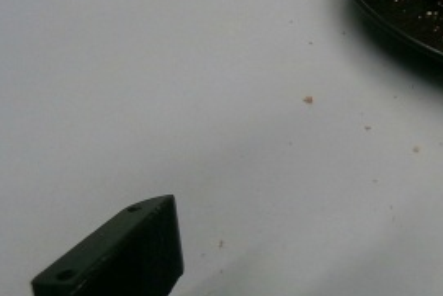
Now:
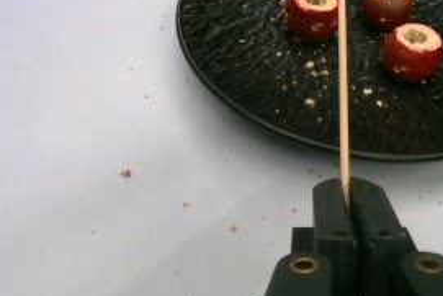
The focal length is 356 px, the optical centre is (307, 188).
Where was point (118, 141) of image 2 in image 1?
[294, 75]
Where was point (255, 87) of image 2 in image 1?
[422, 33]
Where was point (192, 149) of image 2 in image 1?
[362, 86]
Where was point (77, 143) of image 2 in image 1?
[259, 74]
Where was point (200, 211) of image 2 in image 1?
[382, 134]
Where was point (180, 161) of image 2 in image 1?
[354, 94]
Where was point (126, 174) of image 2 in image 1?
[309, 100]
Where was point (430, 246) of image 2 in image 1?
out of view
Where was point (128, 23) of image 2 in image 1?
out of view
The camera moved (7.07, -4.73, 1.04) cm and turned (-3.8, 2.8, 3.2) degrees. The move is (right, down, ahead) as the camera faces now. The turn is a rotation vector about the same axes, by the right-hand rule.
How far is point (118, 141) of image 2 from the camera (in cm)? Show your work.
In image 1: (294, 75)
Lens distortion: small
With the camera's turn undone = (294, 75) rotated by (3.8, -2.8, -3.2) degrees = (269, 49)
Parallax in x = 269 - 118 = 151 px
Pixels from centre = 269 - 307 = -38 px
Depth = (focal length × move right - pixels from centre × move ahead) / parallax = (356 × 7.07 - (-38) × 1.04) / 151 = (2516.92 - (-39.52)) / 151 = 2556.44 / 151 = 16.9 cm
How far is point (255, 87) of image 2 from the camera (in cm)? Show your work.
In image 1: (422, 33)
Lens distortion: small
With the camera's turn undone = (422, 33) rotated by (3.8, -2.8, -3.2) degrees = (397, 1)
Parallax in x = 397 - 255 = 142 px
Pixels from centre = 397 - 307 = 90 px
Depth = (focal length × move right - pixels from centre × move ahead) / parallax = (356 × 7.07 - 90 × 1.04) / 142 = (2516.92 - 93.6) / 142 = 2423.32 / 142 = 17.1 cm
